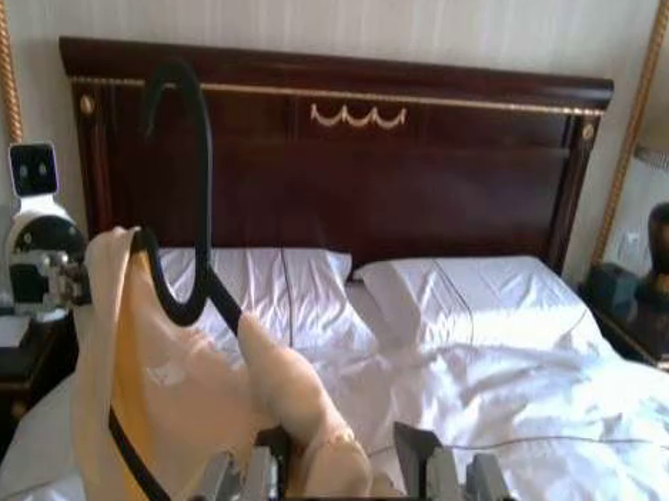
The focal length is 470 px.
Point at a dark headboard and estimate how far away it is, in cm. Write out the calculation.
Position in the image: (447, 162)
Edge pixels: (79, 139), (581, 180)
Size in the image = sqrt((581 - 79)^2 + (180 - 139)^2) = 504 px
True size ≈ 188.9 cm
Distance = focal length * true size / size in the image = 470 * 188.9 / 504 = 176.2 cm
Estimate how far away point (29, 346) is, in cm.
138.2
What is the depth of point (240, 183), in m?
1.692
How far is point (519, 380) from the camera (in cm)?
123.6
